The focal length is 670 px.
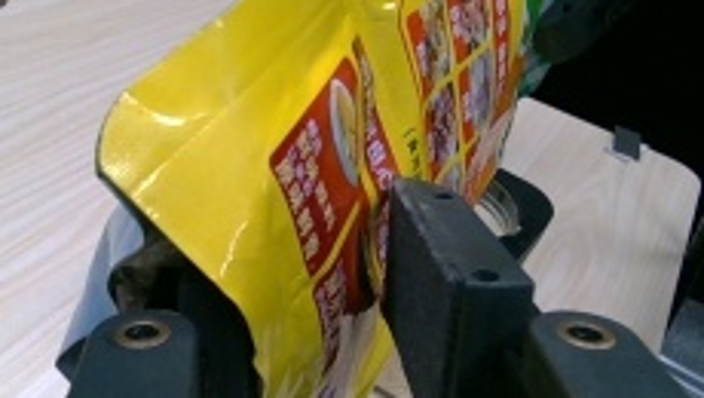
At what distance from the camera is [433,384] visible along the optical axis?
86 millimetres

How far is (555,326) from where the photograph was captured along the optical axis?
7.7 centimetres

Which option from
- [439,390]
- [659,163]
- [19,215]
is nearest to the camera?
[439,390]

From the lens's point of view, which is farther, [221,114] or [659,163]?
[659,163]

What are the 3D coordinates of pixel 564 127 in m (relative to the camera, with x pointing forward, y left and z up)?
(0.549, -0.166, 0.056)

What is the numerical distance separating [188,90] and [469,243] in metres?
0.042

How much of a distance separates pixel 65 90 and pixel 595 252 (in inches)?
13.43

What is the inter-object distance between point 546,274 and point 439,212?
297mm

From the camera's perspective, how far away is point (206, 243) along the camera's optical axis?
8.1 centimetres

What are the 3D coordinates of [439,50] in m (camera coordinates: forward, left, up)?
(0.135, -0.017, 0.029)

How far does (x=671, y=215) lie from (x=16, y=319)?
41.6 centimetres

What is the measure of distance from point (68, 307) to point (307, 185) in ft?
0.705

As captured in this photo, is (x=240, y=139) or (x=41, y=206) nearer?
(x=240, y=139)

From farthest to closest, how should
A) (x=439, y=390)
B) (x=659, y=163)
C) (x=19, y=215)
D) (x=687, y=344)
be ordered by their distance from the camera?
1. (x=687, y=344)
2. (x=659, y=163)
3. (x=19, y=215)
4. (x=439, y=390)

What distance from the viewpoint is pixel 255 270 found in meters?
0.086

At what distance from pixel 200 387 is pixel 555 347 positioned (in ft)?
0.126

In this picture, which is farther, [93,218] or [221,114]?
[93,218]

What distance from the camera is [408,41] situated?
12.2 centimetres

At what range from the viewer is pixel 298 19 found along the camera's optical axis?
0.096 meters

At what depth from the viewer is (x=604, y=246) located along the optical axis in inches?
16.52

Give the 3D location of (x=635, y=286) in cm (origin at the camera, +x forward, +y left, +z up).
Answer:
(39.4, -16.0, -5.0)

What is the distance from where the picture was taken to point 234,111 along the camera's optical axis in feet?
0.284

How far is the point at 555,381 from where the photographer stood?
2.67 inches
